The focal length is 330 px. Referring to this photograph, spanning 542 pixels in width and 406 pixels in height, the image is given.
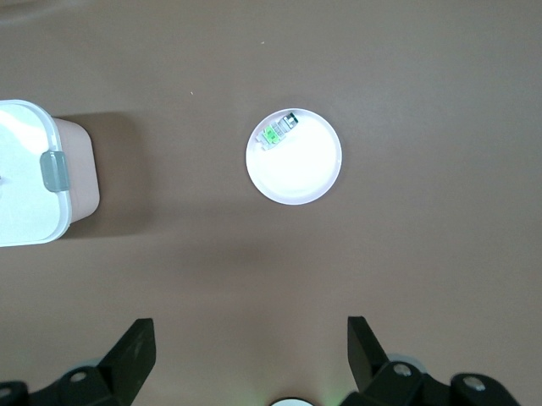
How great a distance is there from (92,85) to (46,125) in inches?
7.04

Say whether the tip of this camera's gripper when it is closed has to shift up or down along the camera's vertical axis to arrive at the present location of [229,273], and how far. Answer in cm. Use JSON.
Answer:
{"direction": "down", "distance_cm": 8.8}

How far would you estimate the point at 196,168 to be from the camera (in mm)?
671

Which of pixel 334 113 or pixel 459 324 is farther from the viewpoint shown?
pixel 459 324

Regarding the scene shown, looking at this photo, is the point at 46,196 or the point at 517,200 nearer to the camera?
the point at 46,196

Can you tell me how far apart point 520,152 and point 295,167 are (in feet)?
1.400

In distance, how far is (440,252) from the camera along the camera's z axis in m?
0.658

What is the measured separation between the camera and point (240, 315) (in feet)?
2.338

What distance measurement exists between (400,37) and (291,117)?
24.9cm

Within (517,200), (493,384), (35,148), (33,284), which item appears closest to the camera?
(493,384)

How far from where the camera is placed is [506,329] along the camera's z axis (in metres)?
0.671

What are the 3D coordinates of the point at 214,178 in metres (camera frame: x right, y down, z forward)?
(-0.119, -0.054, 0.671)

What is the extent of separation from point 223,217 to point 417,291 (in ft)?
1.413

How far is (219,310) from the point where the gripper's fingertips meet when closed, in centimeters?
58.7

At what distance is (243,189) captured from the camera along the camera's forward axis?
2.197 feet

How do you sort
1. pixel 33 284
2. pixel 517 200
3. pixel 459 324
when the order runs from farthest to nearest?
pixel 33 284 > pixel 459 324 > pixel 517 200

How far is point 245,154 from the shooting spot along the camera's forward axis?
0.659 m

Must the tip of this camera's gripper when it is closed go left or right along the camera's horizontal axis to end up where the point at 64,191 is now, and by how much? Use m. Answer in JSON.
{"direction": "left", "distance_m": 0.336}

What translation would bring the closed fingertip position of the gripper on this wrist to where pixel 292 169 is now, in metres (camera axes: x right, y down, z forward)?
(0.050, -0.129, 0.488)

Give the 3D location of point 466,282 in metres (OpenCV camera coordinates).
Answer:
(0.394, 0.159, 0.663)

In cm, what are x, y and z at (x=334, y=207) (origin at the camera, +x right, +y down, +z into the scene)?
(12.3, 0.7, 66.1)

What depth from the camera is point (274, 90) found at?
63.5cm

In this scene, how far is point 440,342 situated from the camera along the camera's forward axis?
2.252 ft

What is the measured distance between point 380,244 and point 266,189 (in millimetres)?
258

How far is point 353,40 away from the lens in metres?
0.610

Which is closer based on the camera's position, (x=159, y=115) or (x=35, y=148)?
(x=35, y=148)

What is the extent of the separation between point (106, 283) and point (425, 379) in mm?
763
